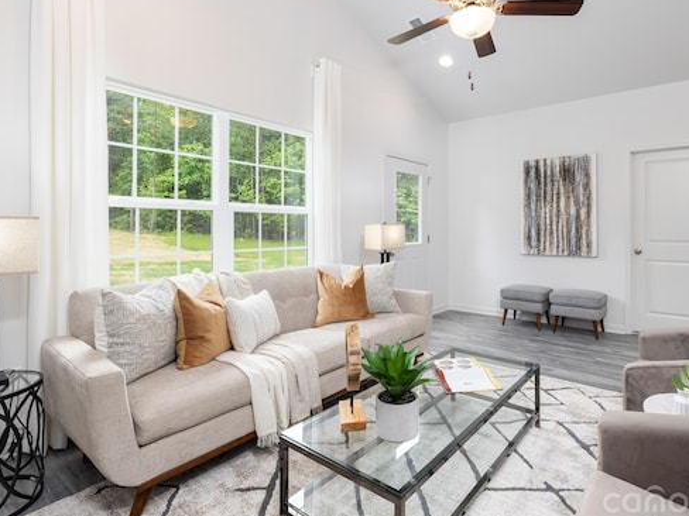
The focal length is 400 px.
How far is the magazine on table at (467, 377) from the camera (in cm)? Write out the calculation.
Edge pixels: (434, 362), (501, 389)
Actual size ≈ 37.4 cm
Size in pixels = √((501 - 434)² + (389 - 362)²) = 72 px
Distance = focal length · actual size / size in pixels = 400 · 37.4 / 72 = 207.8 cm
